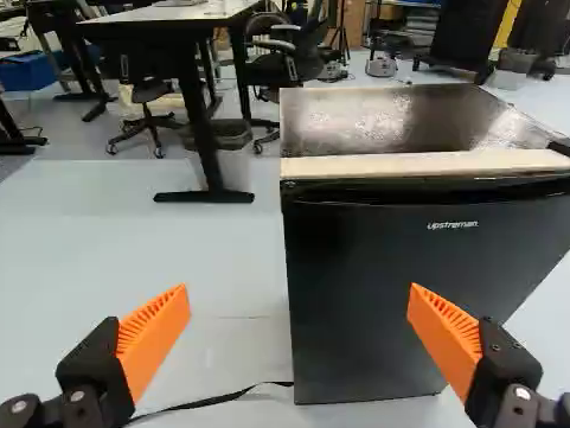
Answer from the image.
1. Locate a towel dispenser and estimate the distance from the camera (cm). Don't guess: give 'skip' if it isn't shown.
skip
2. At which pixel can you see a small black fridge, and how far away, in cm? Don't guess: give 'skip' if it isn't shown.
(409,274), 44 centimeters
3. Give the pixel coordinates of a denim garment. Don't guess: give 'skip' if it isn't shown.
skip
